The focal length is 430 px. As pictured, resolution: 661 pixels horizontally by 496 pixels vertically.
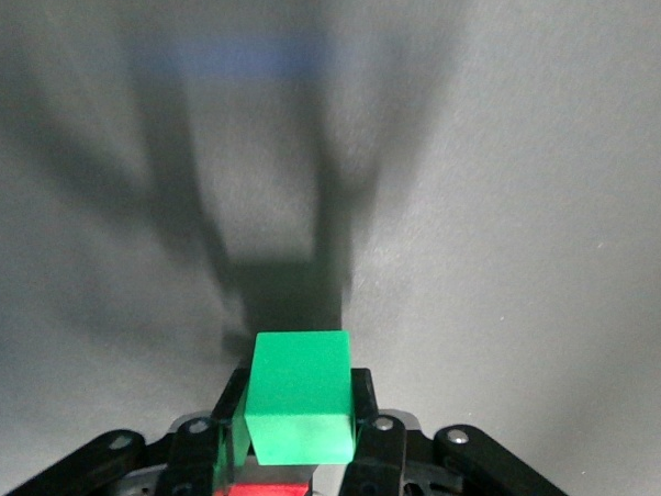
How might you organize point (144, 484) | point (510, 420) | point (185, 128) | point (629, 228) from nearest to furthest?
point (144, 484)
point (185, 128)
point (629, 228)
point (510, 420)

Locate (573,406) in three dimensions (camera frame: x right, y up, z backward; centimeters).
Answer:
(12.9, -8.4, -22.3)

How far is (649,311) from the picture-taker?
7.03 inches

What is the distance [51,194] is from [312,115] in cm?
8.9

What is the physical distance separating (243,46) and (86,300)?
117mm

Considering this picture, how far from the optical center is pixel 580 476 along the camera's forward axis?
0.905 feet

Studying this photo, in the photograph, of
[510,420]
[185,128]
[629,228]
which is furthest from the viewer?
[510,420]

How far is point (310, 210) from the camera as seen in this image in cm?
14.3

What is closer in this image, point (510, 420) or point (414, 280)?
point (414, 280)

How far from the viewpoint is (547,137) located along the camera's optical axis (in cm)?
12.9

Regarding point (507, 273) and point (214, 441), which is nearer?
point (214, 441)

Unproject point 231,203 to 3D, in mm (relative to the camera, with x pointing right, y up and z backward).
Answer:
(-33, 15, -141)

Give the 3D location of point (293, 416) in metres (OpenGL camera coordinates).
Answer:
(-0.012, -0.053, -0.134)

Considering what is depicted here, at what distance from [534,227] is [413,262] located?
4.4 centimetres

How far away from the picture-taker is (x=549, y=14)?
109mm

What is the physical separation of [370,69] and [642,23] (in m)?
0.071

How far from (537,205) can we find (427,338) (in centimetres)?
7.3

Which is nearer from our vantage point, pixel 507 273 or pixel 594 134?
pixel 594 134

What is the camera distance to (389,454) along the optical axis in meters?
0.100

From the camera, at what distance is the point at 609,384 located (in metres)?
0.212

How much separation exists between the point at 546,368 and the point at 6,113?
23.2cm

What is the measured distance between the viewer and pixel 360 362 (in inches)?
7.65

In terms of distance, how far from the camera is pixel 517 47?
114mm
